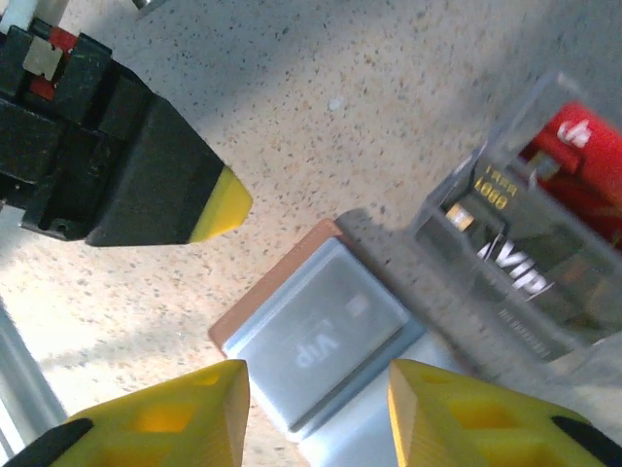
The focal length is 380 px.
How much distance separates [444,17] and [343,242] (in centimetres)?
14.3

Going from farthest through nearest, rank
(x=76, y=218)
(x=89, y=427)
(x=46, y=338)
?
(x=46, y=338), (x=76, y=218), (x=89, y=427)

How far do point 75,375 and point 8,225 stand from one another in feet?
0.45

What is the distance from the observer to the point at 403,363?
0.09 meters

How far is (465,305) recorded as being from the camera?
20.0 cm

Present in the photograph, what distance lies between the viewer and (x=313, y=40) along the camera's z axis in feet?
0.79

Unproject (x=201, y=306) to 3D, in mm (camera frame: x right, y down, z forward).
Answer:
(-71, 45, 245)

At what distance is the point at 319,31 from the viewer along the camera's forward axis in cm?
24.0

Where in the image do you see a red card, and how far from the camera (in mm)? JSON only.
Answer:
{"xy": [588, 146], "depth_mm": 142}

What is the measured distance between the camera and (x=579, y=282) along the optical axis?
0.15m

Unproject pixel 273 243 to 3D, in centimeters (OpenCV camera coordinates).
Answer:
(-2.4, 0.4, 23.5)

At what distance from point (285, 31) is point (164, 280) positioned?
183 millimetres

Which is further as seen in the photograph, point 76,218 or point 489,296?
point 489,296

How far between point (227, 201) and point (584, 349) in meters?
0.17

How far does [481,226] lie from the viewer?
171 millimetres

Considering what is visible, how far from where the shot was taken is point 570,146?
0.14m

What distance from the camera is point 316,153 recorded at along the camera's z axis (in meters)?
0.23

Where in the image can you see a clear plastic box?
(545, 253)

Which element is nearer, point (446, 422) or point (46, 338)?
point (446, 422)
